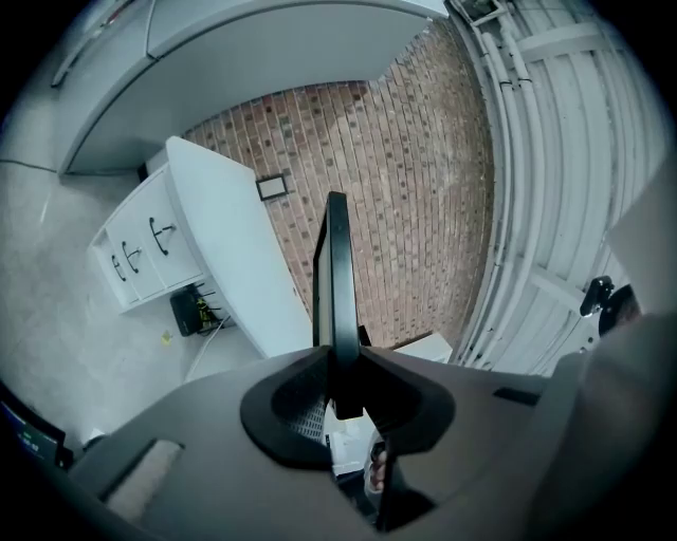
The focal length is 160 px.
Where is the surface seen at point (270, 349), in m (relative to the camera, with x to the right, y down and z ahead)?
(-0.228, 0.258, 0.459)

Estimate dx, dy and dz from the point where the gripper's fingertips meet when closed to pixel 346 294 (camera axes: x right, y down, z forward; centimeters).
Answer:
(-0.4, -3.6, 0.0)

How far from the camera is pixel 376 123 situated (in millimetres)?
707

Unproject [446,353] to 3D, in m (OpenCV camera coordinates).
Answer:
(1.033, 0.830, 1.300)

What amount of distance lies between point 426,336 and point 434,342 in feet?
0.626

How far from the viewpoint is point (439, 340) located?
4.717ft

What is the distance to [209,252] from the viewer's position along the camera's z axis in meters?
0.310

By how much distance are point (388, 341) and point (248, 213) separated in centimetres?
158.9

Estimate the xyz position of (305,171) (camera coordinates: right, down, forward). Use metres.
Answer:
(-0.194, -0.522, 0.770)

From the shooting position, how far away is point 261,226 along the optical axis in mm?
693

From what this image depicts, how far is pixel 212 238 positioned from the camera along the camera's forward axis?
1.067 feet

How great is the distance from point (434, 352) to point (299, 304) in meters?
1.350

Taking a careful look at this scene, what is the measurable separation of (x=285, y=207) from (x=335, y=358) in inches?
35.11

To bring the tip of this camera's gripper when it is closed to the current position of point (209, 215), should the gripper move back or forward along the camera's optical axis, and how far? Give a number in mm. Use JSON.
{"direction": "forward", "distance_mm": 220}

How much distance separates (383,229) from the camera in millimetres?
993

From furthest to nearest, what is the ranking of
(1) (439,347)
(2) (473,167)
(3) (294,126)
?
(1) (439,347)
(2) (473,167)
(3) (294,126)

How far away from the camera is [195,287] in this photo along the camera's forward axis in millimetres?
814

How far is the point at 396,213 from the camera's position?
0.963 metres

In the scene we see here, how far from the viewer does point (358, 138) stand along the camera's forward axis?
2.418ft

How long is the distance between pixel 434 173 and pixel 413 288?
0.881m

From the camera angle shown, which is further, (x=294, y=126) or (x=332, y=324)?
(x=294, y=126)

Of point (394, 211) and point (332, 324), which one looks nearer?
point (332, 324)

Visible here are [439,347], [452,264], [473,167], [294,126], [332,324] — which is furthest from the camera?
[439,347]

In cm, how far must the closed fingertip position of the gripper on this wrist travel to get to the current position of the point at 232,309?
38.5

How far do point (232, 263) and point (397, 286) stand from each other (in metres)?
1.117

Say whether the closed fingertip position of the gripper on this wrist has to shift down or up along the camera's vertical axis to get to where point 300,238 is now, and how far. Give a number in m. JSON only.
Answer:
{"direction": "up", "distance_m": 0.236}

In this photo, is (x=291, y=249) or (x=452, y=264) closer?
(x=291, y=249)
